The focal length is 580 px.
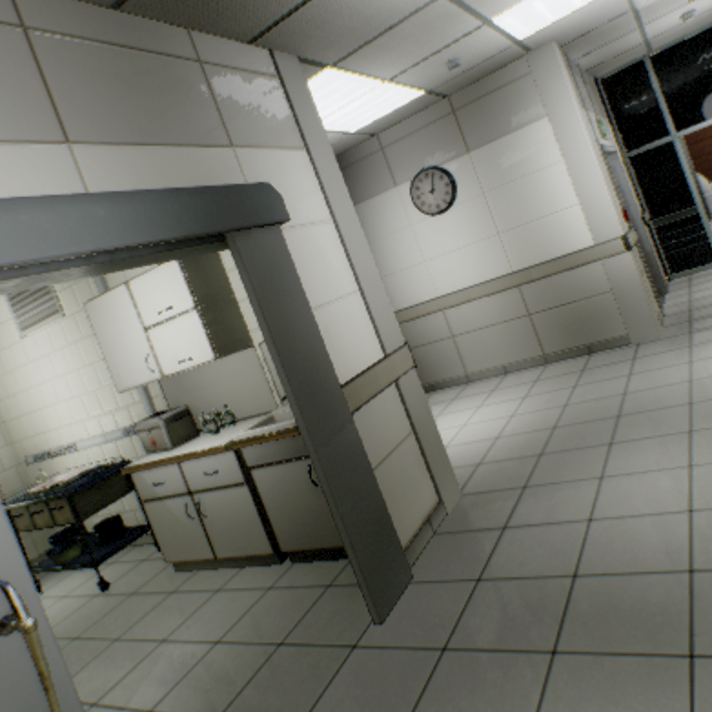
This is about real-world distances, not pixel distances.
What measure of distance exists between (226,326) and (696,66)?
306 inches

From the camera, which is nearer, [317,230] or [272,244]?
[272,244]

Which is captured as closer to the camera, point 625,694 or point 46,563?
point 625,694

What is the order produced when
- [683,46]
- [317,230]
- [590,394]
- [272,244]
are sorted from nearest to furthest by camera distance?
[272,244]
[317,230]
[590,394]
[683,46]

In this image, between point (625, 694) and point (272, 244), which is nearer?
point (625, 694)

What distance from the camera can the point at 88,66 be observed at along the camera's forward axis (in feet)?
8.06

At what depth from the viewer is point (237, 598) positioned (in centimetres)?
403

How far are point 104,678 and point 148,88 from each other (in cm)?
338

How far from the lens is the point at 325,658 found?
3.02 metres

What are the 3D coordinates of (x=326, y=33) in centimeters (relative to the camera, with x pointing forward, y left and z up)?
(369, 19, 216)

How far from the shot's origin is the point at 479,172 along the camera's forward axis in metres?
6.51

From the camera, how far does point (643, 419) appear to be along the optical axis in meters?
4.29

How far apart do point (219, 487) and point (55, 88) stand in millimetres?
2855

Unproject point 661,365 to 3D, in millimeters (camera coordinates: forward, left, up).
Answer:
(5275, -2755, -57)

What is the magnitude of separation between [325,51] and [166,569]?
4.30 m

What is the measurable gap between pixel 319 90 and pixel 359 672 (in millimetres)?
4131

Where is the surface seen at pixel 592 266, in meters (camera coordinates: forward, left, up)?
(6.24, -2.57, 0.99)

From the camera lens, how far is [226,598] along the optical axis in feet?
13.4

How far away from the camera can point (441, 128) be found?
6.57m

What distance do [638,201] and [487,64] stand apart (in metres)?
4.11

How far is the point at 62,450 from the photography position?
6.15 meters

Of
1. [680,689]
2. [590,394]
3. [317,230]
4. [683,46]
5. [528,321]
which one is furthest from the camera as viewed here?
[683,46]

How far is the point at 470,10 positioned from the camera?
4.20 meters
